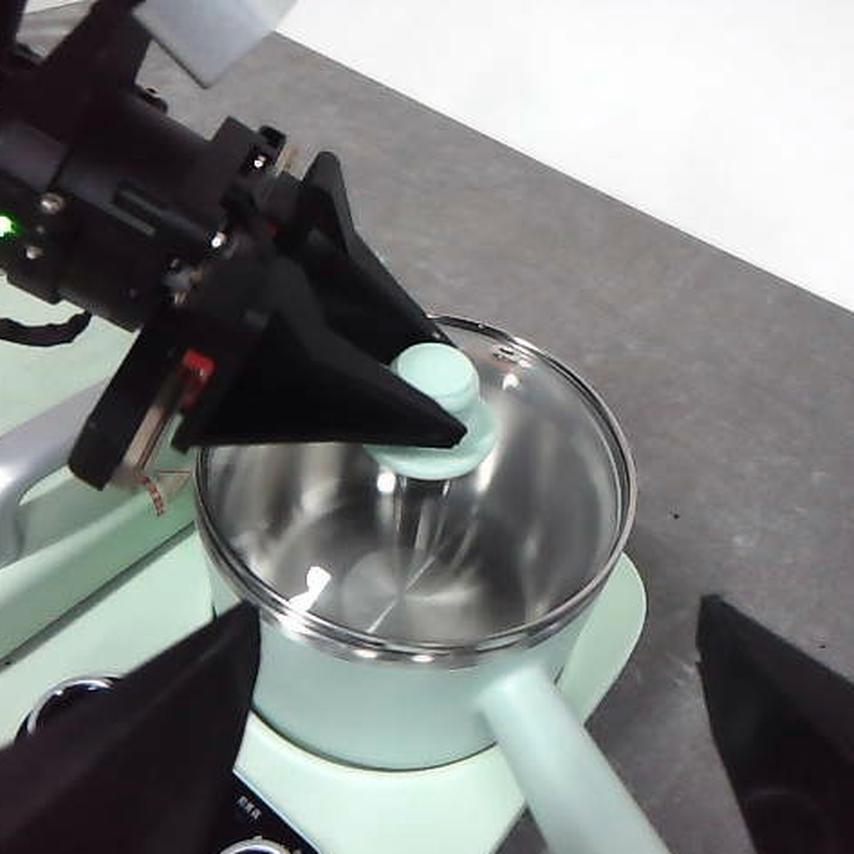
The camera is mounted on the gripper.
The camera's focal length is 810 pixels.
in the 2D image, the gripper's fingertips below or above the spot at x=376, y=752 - Above
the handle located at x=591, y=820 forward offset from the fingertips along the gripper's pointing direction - 78 mm
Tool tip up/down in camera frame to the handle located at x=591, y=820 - Down
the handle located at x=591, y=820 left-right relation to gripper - Right
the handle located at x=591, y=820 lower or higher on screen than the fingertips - Lower
